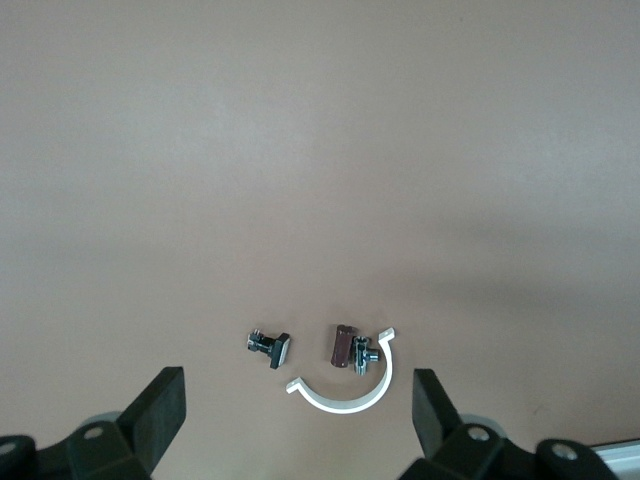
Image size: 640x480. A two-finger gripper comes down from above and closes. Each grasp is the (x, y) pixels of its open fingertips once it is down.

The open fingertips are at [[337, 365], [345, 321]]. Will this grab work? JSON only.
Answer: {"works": true}

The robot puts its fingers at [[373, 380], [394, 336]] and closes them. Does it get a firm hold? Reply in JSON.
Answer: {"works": false, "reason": "misses"}

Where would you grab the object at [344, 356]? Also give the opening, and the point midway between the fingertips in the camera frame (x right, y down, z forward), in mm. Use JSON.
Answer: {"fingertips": [[331, 328], [369, 368]], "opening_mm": 90, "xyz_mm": [44, 166, 619]}

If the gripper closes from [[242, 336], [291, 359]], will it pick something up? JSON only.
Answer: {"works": true}

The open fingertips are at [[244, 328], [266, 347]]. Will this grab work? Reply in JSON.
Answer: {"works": false, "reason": "finger_hits_object"}

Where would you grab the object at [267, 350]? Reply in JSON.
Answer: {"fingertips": [[243, 342], [293, 352]]}

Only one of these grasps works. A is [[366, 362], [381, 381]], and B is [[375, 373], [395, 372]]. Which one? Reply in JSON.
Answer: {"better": "B", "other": "finger_hits_object"}

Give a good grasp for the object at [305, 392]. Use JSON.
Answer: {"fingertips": [[365, 380], [382, 405]]}

